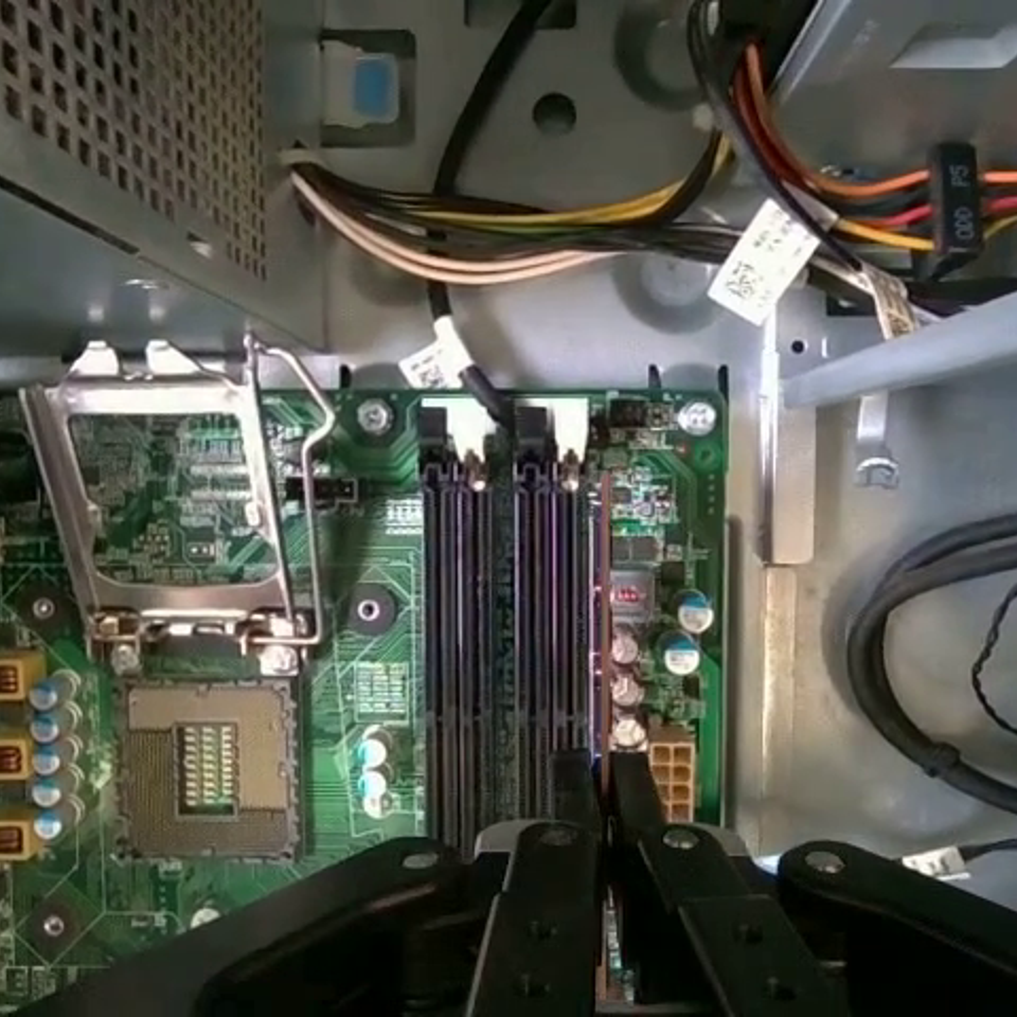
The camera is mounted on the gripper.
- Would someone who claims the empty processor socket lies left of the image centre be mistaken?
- No
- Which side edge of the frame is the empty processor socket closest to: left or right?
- Left
